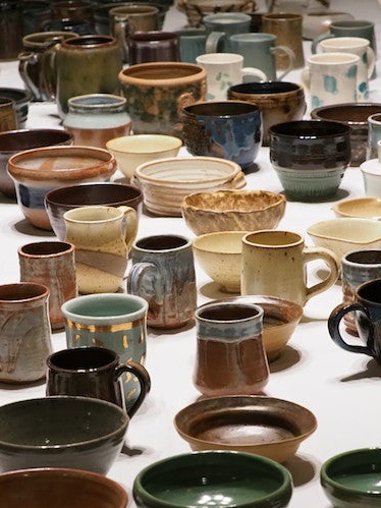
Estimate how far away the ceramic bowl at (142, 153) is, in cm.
283.6
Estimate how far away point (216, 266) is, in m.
2.162
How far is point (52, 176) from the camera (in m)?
2.500
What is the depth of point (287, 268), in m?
2.004
